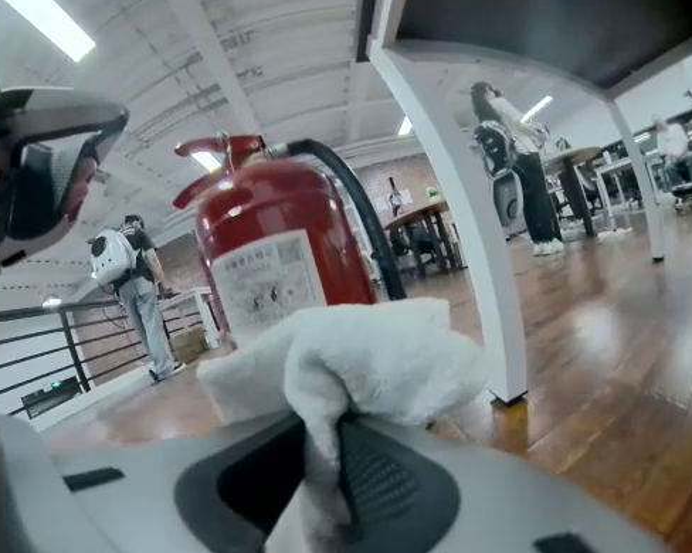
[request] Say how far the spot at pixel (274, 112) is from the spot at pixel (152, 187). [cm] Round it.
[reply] 220 centimeters
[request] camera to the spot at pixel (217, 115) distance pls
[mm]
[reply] 2285 millimeters
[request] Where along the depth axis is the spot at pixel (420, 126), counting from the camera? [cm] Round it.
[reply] 31 centimeters
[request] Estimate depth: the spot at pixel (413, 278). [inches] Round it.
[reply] 108 inches
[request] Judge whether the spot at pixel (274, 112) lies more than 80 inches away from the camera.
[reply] yes
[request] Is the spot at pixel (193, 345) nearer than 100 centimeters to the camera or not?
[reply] no
